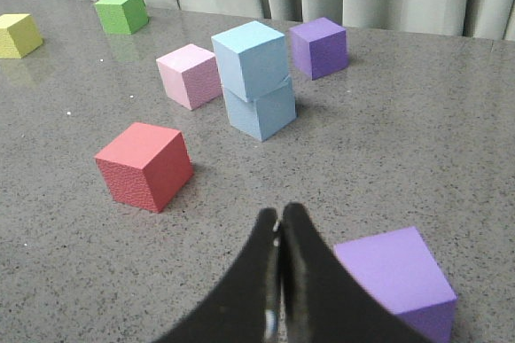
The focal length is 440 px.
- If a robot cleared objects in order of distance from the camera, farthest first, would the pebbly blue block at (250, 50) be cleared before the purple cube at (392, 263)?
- yes
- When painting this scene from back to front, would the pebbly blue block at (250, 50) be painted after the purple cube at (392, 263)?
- no
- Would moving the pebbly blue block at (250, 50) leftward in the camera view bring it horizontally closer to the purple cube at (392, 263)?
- no
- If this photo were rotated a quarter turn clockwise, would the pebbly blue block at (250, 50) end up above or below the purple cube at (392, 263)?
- above
